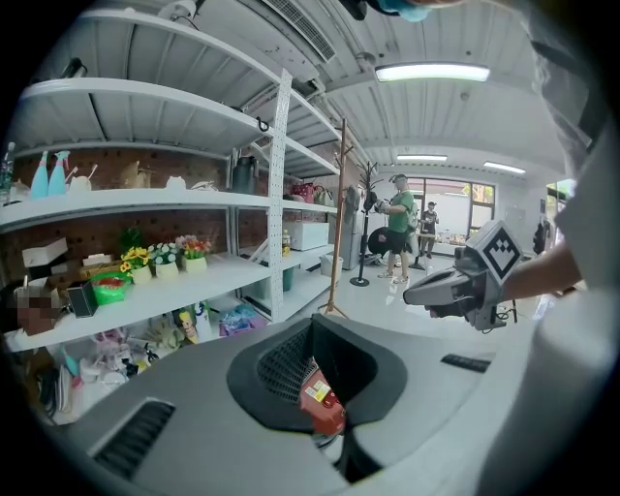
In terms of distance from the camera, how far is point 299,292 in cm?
146.3

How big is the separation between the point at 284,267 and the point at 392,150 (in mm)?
4270

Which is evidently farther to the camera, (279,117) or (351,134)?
(351,134)

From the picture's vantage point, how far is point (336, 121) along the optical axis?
6.242 ft

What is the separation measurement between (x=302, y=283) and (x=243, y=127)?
59.61 inches

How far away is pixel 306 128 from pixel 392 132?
2515mm

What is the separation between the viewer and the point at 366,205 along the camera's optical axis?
6.250 feet

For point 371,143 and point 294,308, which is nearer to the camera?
point 294,308

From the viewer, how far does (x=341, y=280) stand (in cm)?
215.4

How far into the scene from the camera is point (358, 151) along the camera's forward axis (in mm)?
2918

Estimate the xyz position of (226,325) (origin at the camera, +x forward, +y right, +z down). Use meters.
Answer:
(0.778, -0.540, 0.498)

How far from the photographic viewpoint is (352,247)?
8.060ft

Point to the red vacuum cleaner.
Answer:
[321,405]

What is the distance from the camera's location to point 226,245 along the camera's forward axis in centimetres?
124.6

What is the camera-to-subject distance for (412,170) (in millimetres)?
4062

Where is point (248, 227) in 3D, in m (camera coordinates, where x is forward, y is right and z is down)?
(1.422, -0.652, -0.203)

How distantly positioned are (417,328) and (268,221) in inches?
61.22

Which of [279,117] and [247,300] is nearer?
[279,117]
